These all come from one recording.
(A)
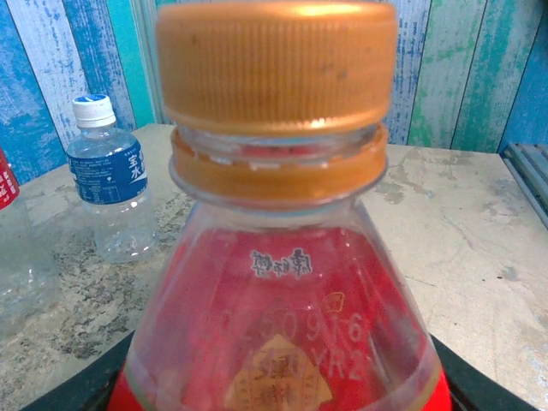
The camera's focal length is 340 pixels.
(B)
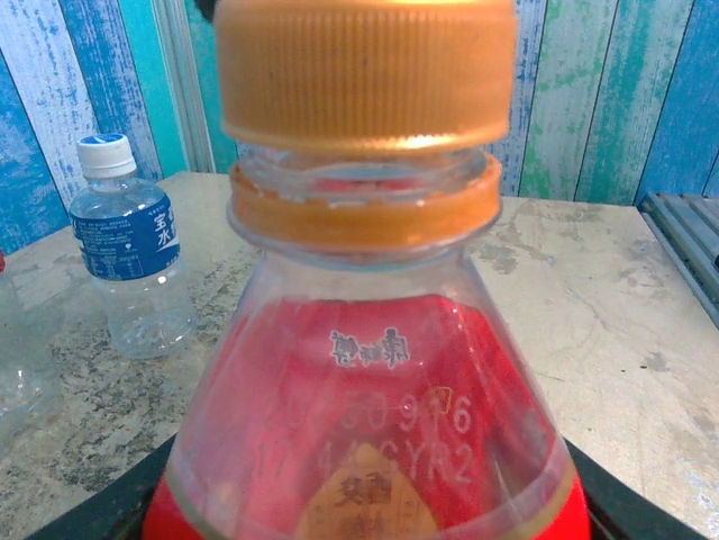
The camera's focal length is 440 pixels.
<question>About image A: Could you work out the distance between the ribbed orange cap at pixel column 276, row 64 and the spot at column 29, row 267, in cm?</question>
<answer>About 39.3 centimetres</answer>
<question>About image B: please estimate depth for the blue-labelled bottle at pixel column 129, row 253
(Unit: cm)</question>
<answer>About 28.9 centimetres</answer>
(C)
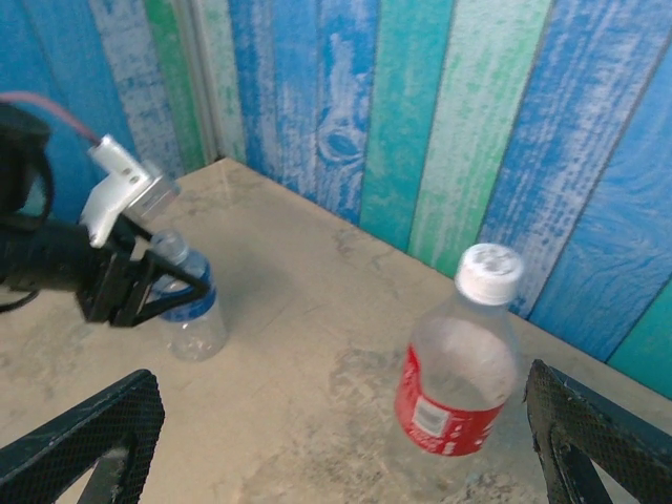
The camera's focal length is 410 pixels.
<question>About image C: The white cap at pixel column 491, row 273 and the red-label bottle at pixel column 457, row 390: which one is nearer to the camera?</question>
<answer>The white cap</answer>
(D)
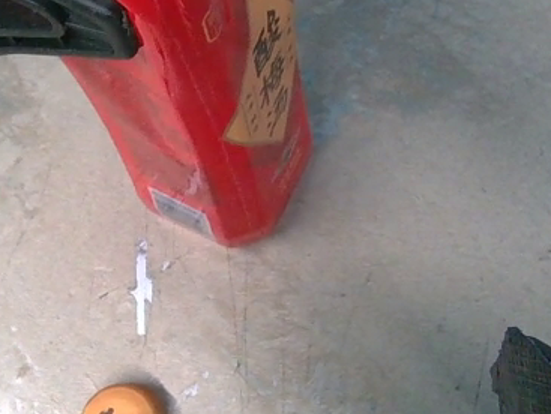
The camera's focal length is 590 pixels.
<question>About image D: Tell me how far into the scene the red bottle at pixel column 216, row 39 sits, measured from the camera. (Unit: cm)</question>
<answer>About 11.5 centimetres</answer>
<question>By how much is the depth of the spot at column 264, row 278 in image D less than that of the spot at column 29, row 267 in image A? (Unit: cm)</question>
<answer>9.8 centimetres</answer>
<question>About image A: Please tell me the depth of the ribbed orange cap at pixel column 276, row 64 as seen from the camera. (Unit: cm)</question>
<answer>About 3.5 centimetres</answer>
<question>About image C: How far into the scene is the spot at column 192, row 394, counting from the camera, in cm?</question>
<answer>About 42.8 centimetres</answer>
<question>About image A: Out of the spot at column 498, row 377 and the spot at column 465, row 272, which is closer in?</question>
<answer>The spot at column 498, row 377</answer>
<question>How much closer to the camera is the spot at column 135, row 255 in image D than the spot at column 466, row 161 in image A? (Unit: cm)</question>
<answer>30.6 centimetres</answer>
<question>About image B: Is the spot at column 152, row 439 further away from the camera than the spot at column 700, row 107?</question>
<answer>Nope</answer>
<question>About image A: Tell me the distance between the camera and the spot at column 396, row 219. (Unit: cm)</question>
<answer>About 40.1 centimetres</answer>
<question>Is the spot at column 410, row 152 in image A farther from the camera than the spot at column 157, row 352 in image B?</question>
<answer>Yep</answer>
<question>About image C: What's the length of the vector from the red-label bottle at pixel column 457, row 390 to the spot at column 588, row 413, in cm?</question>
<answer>About 18.6 centimetres</answer>
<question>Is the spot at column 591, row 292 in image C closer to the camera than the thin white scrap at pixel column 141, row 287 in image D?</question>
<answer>Nope</answer>
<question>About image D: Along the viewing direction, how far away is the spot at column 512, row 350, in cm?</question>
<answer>About 9.4 centimetres</answer>
